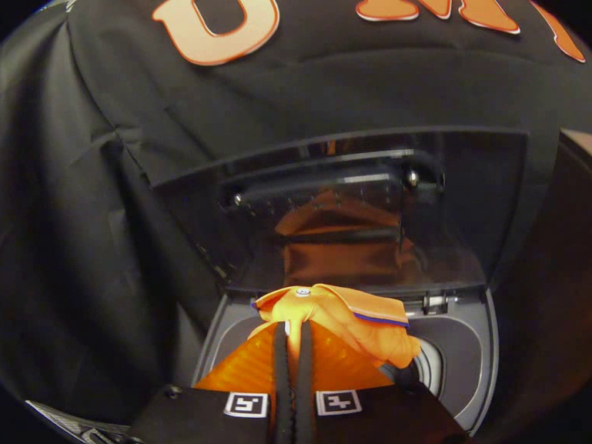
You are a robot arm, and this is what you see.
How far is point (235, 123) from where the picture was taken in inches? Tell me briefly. From where the picture was taken, point (235, 123) is about 22.8 inches away.
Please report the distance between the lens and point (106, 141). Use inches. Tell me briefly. Point (106, 141) lies at roughly 20.7 inches from the camera.
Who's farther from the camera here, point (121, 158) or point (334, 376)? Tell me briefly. Checking point (121, 158) against point (334, 376), the farther from the camera turns out to be point (121, 158).
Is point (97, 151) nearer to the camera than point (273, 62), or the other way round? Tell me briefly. From the camera's viewpoint, the closer of point (273, 62) and point (97, 151) is point (273, 62).
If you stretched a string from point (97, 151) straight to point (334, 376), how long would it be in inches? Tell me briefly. The vector from point (97, 151) to point (334, 376) has a length of 30.5 inches.
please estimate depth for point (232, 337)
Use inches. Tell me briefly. From the viewpoint of this photo, point (232, 337) is 13.3 inches away.
